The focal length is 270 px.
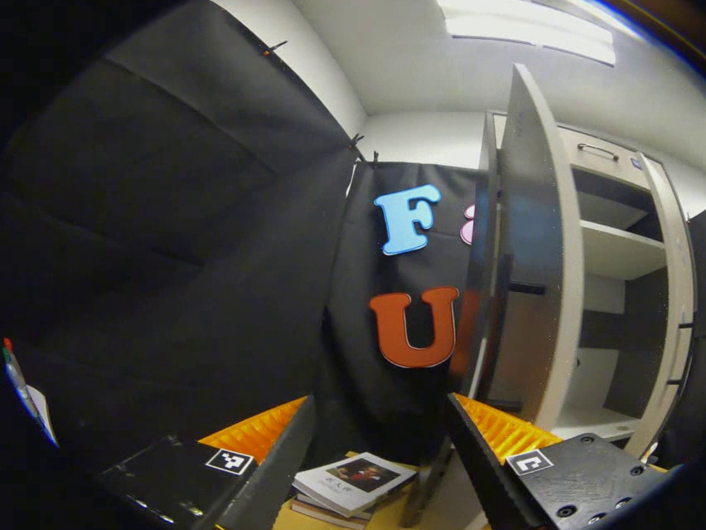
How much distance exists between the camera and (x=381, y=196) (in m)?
1.04

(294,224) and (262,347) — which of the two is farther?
(294,224)

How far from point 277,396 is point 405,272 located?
0.62 m

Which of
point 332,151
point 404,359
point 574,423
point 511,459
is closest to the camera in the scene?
point 511,459

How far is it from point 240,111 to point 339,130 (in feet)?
1.69

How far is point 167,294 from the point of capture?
0.50 metres

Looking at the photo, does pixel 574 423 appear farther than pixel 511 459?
Yes

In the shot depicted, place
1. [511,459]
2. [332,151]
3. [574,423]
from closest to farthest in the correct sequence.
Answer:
[511,459], [574,423], [332,151]

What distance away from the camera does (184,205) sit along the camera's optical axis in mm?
504

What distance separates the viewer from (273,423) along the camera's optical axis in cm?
10.7

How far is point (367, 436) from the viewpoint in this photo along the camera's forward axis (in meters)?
0.75

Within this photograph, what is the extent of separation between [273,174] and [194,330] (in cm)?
52.8

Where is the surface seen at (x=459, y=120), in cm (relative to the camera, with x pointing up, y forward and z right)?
(127.1, 162.3, 76.3)

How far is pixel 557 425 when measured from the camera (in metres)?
0.41

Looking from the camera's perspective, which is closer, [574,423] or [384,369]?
[574,423]

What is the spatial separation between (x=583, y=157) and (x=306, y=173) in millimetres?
814

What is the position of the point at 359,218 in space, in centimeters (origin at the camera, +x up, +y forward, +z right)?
(20.3, 100.7, 2.2)

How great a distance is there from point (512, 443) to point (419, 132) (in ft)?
6.79

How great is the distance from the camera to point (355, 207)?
1.04 m

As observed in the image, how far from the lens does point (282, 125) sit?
27.34 inches

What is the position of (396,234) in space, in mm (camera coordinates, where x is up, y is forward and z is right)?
(125, 925, 152)

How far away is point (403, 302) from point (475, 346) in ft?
1.71

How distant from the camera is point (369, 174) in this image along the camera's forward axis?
1109 millimetres
